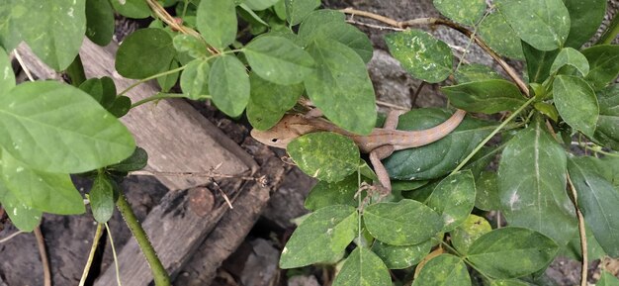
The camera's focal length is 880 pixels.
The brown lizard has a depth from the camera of 87.6 cm.
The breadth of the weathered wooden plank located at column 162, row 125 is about 8.9 cm.
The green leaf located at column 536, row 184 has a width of 5.9 cm.
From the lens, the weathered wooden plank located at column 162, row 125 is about 101.2 cm away.
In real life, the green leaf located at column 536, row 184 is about 10.3 cm long.
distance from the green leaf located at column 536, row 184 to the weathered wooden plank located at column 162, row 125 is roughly 44.7 cm
